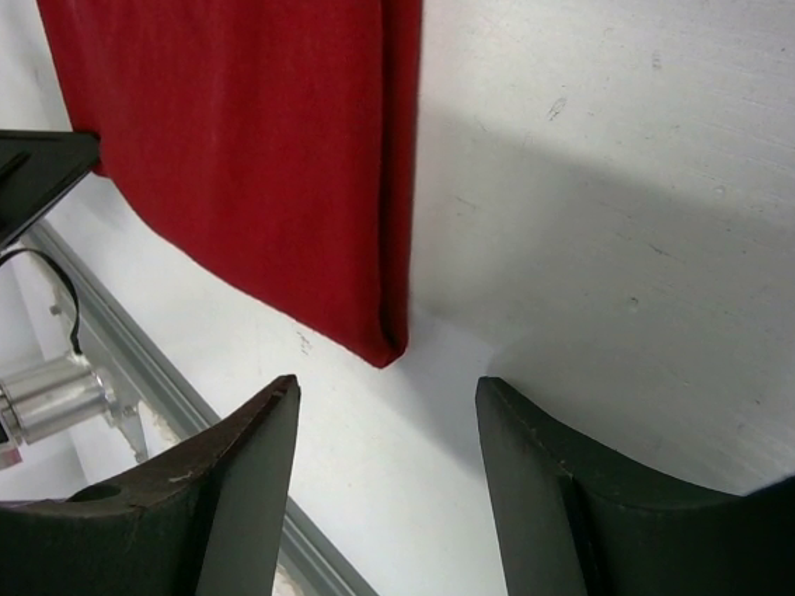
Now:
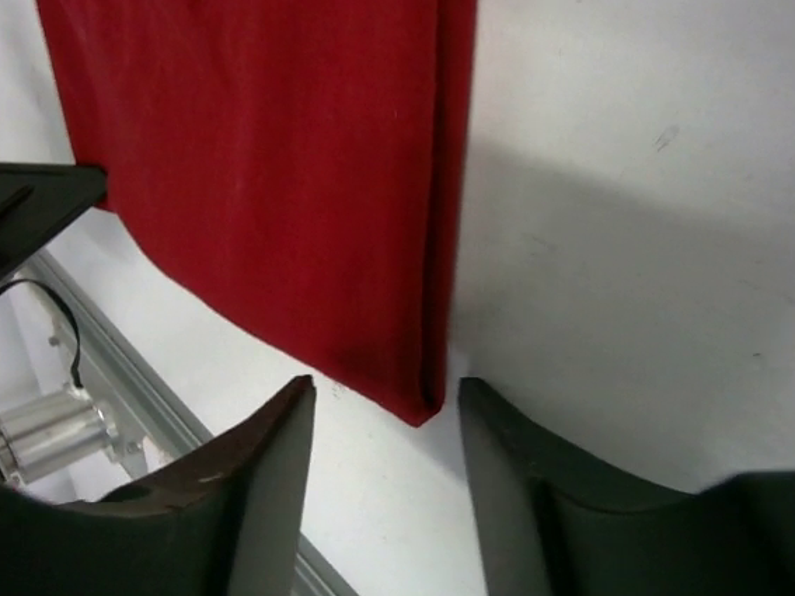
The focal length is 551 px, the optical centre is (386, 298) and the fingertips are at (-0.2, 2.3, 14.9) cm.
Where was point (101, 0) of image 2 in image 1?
out of view
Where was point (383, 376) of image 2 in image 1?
[347, 318]
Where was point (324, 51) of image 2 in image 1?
[285, 5]
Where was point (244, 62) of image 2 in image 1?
[216, 20]
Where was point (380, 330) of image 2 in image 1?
[342, 272]
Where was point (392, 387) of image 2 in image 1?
[356, 328]
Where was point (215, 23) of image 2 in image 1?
out of view
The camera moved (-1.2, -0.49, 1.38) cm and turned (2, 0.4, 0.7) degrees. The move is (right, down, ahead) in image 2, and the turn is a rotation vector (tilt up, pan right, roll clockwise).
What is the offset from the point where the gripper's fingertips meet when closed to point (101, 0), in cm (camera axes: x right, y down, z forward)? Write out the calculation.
Same point in image 1: out of view, so can't triangulate
Depth by eye ≈ 19.9 cm
Right of the camera = (x - centre x) * depth / focal length = (101 - 386) * 19.9 / 551 = -10.3 cm
Down from the camera = (y - centre y) * depth / focal length = (0 - 298) * 19.9 / 551 = -10.8 cm
Offset = (right, down, depth) - fingertips = (-10.3, -10.8, 19.9) - (-0.2, 2.3, 14.9) = (-10.1, -13.1, 5.0) cm
Is that point where the fingertips would close? no
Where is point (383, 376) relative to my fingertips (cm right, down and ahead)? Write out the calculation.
Same point in image 1: (347, 318)
Lens distortion: small
Without the rotation = (347, 318) rotated by (-2, -0.4, -0.7) degrees = (343, 338)
Parallax in x = 343 - 383 = -40 px
Pixels from centre = 343 - 386 = -43 px
Depth = (focal length * move right - pixels from centre * move ahead) / parallax = (551 * (-1.2) - (-43) * 1.38) / (-40) = (-661.2 - (-59.34)) / (-40) = -601.86 / (-40) = 15.0 cm
Right of the camera = (x - centre x) * depth / focal length = (383 - 386) * 15.0 / 551 = -0.1 cm
Down from the camera = (y - centre y) * depth / focal length = (376 - 298) * 15.0 / 551 = 2.1 cm
Offset = (right, down, depth) - fingertips = (-0.1, 2.1, 15.0) - (-0.2, 2.3, 14.9) = (0.1, -0.2, 0.1) cm
Is that point where the fingertips would close? yes
